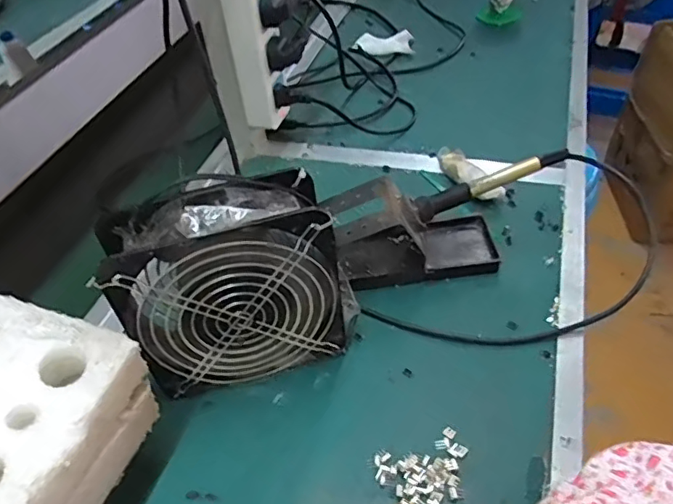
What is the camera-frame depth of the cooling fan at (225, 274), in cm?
39.5
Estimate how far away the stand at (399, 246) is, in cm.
48.4
